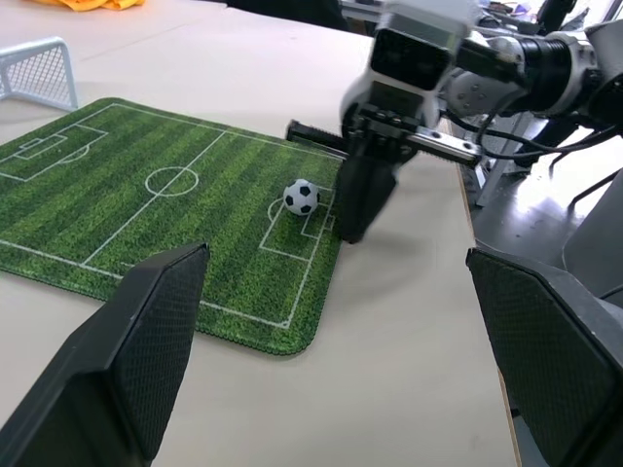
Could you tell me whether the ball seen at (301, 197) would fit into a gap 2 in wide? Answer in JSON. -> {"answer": true}
